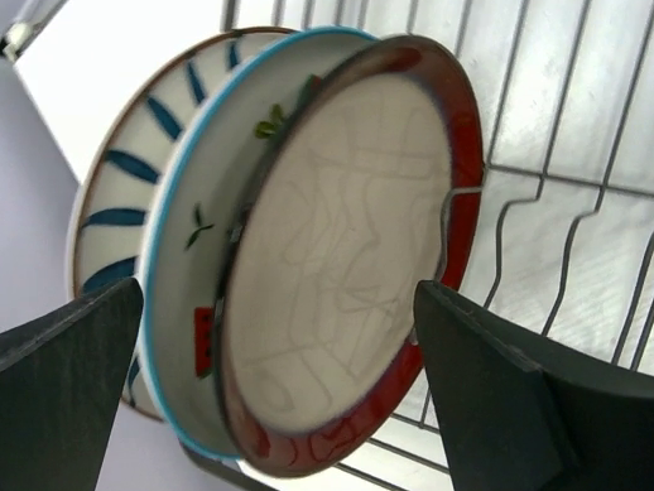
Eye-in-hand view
The red-brown-rimmed plate at (337,265) is at a depth of 22 centimetres.
Measured from the camera, the fruit-motif plate at (193,265) is 18 centimetres away.
Relative to the camera, the striped plate at (118,195) sits at a depth of 19 centimetres.
